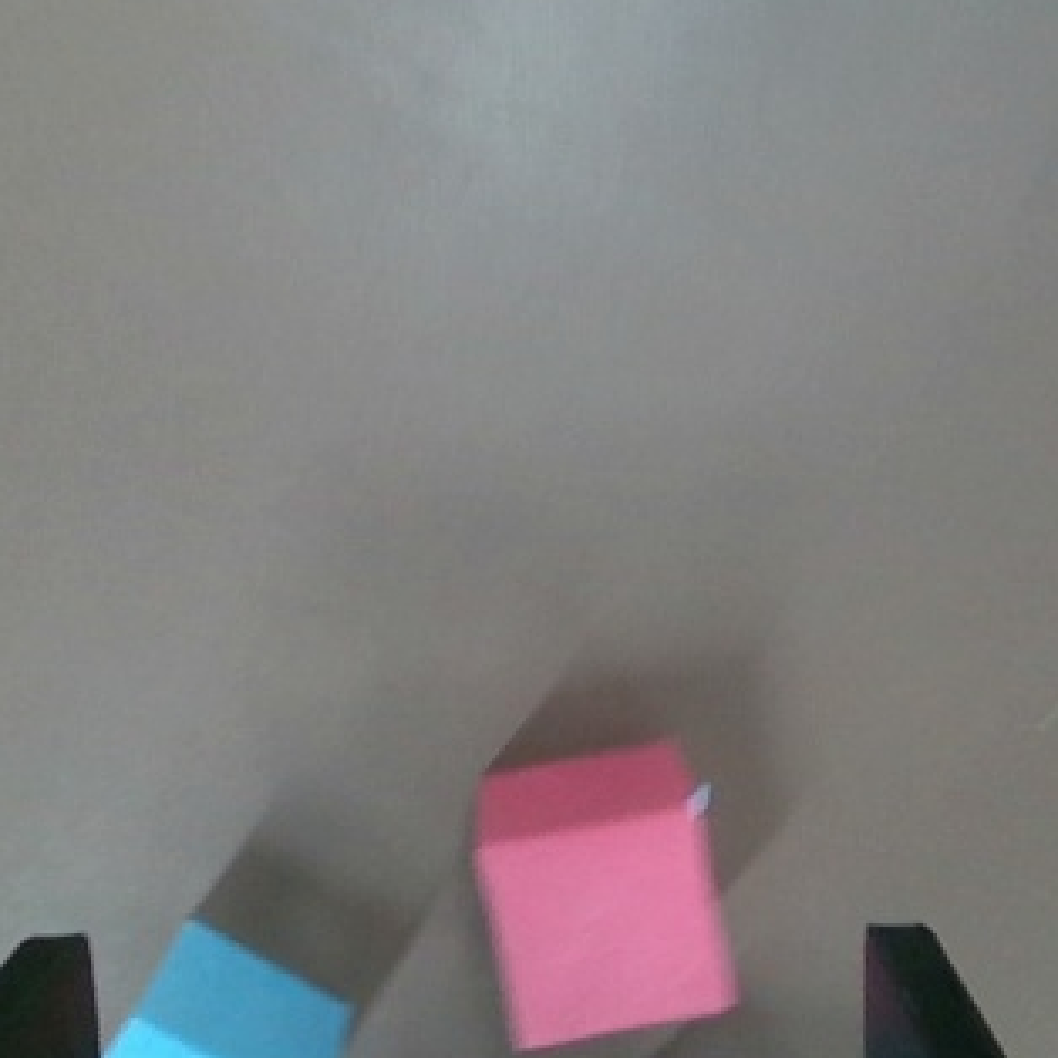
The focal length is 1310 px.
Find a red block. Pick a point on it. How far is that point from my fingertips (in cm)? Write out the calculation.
Where the fingertips would meet: pixel (481, 955), depth ≈ 16.4 cm
Red block: pixel (604, 897), depth ≈ 34.8 cm
Forward = object depth - fingertip depth = 34.8 - 16.4 = 18.4 cm
Right of the fingertips ≈ 2.1 cm
Down from the fingertips ≈ 5.2 cm
Straight-line distance = sqrt(forward^2 + right^2 + down^2) = sqrt(18.4^2 + 2.1^2 + 5.2^2) = 19.2 cm
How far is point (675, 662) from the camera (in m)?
0.401
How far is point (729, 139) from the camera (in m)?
0.384
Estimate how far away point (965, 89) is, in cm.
38.5
